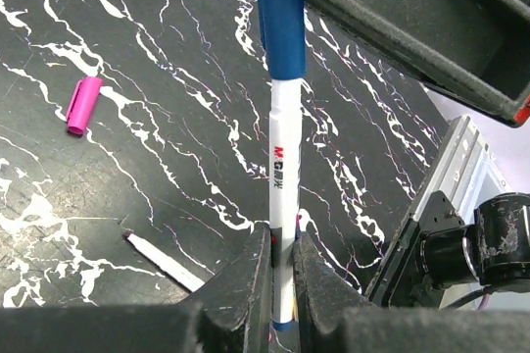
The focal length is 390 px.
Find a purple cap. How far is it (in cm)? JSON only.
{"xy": [82, 105], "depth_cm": 25.6}
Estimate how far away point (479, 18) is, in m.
0.11
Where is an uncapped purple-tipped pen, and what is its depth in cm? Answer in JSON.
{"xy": [167, 263], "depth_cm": 26.4}
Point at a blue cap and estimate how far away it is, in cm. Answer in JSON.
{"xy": [279, 23], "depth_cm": 9.8}
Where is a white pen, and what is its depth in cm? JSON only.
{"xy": [283, 179], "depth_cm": 11.8}
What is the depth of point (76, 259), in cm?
23.7
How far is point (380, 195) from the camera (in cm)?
43.6
